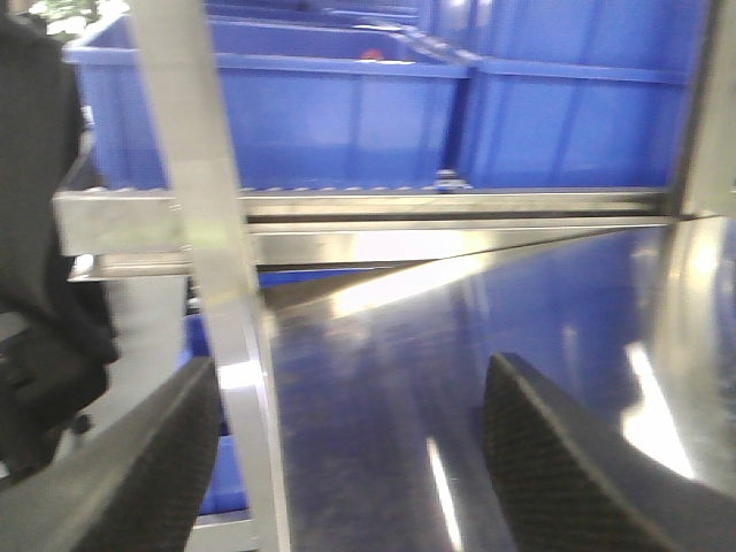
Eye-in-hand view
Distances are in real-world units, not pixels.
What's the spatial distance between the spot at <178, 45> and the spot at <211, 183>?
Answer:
Looks like 5 in.
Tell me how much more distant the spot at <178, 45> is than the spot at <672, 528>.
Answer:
Roughly 18 in farther from the camera.
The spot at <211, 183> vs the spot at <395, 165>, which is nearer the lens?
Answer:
Pretty sure it's the spot at <211, 183>.
